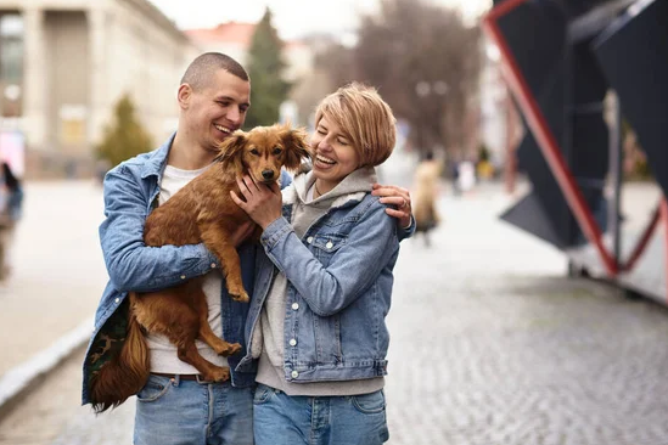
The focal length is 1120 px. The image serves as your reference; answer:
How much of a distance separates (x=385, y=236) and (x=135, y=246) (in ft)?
2.33

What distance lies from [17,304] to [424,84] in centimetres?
5434

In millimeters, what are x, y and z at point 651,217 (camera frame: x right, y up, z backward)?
(3555, 61, -12554)

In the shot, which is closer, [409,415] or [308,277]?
[308,277]

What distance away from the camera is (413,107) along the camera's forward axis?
66899 millimetres

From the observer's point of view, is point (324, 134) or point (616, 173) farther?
point (616, 173)

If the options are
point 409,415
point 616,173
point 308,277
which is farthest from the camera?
point 616,173

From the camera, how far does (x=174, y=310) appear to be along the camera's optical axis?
3.17 metres

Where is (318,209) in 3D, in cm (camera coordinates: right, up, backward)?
(-5, 4, -326)

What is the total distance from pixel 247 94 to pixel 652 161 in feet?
26.6

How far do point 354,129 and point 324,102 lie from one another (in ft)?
0.45

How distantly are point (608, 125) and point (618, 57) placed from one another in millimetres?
4023

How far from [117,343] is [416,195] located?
19.9 metres

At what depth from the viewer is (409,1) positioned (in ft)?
211

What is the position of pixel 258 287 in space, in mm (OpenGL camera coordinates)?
(-218, -188, -3246)

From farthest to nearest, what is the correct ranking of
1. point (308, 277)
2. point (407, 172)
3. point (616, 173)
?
point (407, 172) → point (616, 173) → point (308, 277)

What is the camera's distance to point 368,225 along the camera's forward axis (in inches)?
125

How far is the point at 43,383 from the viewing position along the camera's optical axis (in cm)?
887

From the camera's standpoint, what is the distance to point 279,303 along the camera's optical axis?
10.5 feet

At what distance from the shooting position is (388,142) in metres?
3.19

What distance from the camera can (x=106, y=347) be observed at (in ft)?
10.7

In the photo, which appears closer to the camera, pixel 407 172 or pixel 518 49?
pixel 518 49

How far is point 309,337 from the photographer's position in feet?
10.3
